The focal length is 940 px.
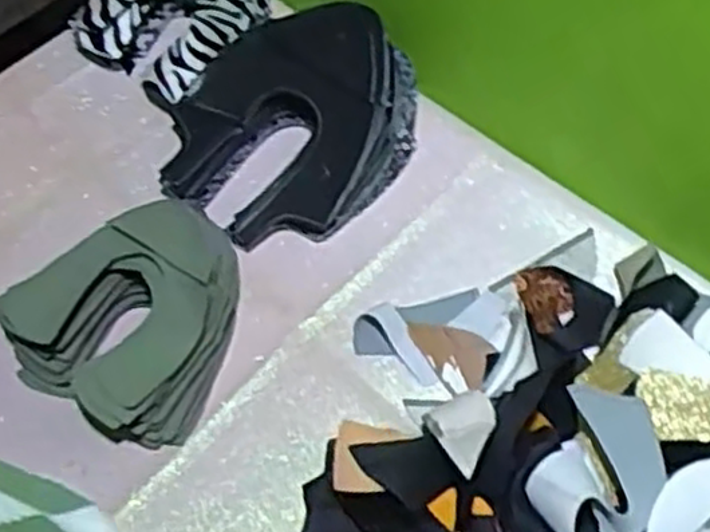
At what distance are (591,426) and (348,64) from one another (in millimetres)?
390

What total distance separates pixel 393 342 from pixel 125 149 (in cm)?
34.0

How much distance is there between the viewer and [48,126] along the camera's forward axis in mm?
946

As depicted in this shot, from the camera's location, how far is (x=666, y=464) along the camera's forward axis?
69.9 cm

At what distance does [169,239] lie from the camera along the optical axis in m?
0.77

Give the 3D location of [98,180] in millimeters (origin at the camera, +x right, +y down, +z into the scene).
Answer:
(-248, -83, 910)

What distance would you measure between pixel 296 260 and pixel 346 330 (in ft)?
0.28

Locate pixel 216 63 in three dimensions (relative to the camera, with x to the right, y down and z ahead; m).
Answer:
(-0.135, -0.197, 0.913)

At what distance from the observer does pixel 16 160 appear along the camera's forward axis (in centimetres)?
91.8

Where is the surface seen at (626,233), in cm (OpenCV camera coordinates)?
(25.2, -3.0, 86.4)

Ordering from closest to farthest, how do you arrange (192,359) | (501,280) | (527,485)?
(527,485) < (192,359) < (501,280)

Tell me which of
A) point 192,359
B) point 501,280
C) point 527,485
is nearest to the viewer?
point 527,485

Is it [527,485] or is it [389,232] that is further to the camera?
[389,232]

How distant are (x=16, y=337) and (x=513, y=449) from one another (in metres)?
0.41

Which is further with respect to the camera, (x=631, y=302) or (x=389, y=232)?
(x=389, y=232)

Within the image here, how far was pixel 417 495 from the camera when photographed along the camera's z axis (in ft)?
2.28

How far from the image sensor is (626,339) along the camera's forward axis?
2.459 feet

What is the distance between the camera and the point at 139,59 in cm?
95.2

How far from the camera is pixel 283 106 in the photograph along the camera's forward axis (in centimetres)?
90.0

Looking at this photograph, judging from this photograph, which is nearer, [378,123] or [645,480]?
[645,480]

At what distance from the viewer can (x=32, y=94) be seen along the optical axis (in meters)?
0.95

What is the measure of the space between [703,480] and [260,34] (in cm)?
55.7

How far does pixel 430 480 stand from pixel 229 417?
0.17 metres
